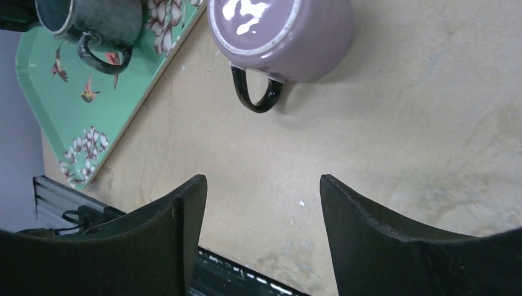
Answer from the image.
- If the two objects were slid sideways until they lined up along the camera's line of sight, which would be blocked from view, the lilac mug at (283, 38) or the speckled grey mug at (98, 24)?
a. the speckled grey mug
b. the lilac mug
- a. the speckled grey mug
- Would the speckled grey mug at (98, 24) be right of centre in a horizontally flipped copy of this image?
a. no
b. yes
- b. yes
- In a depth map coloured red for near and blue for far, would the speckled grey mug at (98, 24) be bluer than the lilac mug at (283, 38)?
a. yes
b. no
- a. yes
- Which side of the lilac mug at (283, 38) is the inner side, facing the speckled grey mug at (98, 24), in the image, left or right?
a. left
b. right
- a. left
